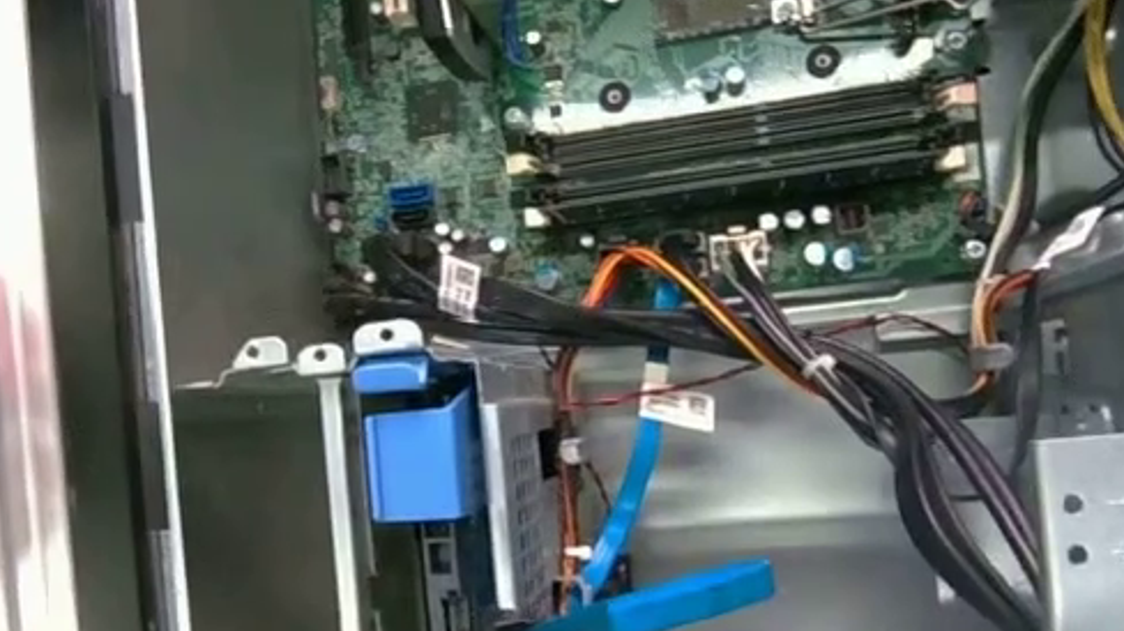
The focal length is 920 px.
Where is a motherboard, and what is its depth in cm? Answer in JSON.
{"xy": [590, 47], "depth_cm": 34.8}
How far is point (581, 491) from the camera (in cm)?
29.9
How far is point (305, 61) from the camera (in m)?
0.367
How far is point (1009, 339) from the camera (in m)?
0.288
